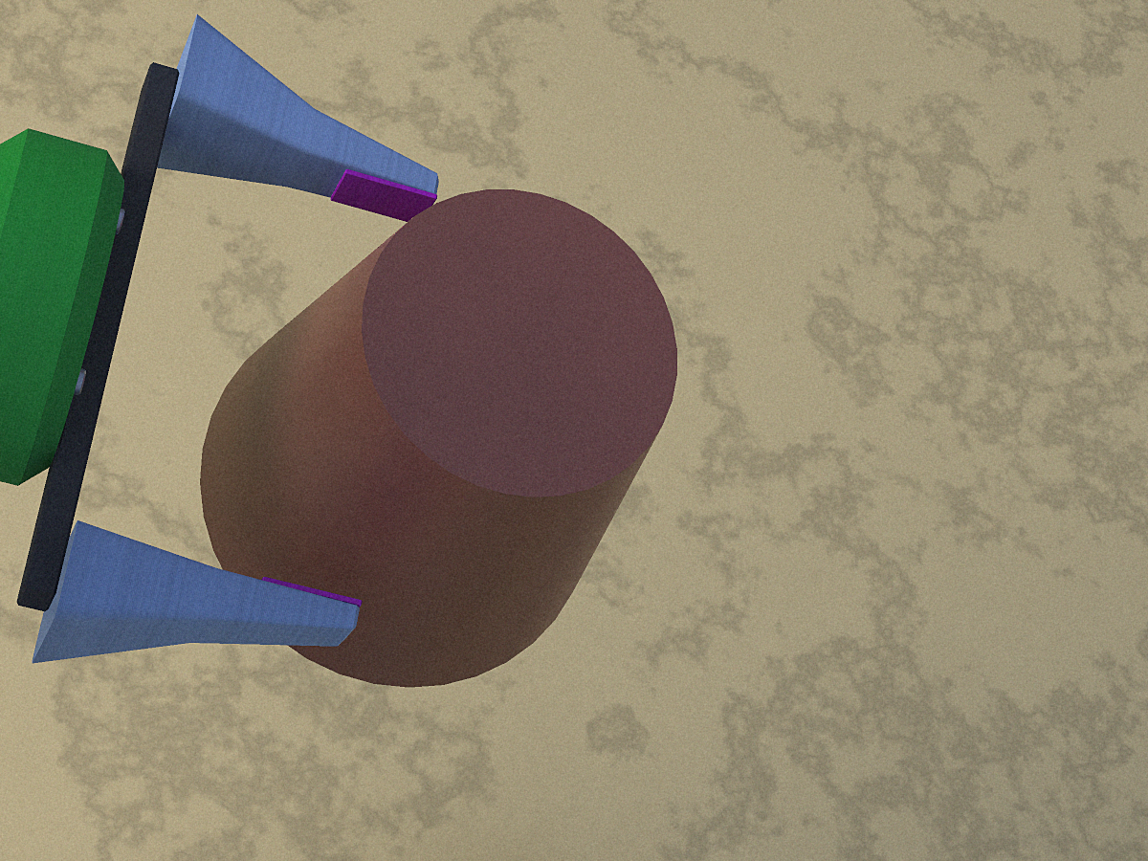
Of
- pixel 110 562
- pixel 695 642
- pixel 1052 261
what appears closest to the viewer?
pixel 110 562

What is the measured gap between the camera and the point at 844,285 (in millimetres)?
952

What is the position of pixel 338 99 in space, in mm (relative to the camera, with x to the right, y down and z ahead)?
(-87, -122, 927)

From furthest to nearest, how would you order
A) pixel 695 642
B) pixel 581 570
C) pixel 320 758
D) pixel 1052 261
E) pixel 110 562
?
pixel 1052 261 > pixel 695 642 > pixel 320 758 > pixel 581 570 > pixel 110 562

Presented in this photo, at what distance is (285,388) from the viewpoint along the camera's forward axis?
486 mm

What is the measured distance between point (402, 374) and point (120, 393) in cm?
40.4

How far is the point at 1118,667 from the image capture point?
0.900 metres

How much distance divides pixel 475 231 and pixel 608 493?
54 mm

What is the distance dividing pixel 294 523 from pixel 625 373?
0.075 m

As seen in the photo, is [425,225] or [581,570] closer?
[425,225]

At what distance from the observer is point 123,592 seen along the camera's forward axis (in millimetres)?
453

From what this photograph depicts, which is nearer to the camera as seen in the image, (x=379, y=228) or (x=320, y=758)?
(x=320, y=758)

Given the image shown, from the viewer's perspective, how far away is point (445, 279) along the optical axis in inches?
18.16

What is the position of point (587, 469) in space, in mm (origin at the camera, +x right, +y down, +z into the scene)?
(3, 7, 458)

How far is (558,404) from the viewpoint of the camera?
1.510ft

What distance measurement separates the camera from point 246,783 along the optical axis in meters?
0.782

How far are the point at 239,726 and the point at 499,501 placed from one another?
35.9 centimetres

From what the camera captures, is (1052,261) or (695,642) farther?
(1052,261)

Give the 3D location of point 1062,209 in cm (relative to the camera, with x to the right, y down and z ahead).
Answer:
(19.5, -8.8, 100.5)

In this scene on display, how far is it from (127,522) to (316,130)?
0.338m

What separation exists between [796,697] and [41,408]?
17.56 inches

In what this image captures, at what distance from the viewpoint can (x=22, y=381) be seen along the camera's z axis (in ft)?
1.482

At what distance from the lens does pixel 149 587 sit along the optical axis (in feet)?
1.498
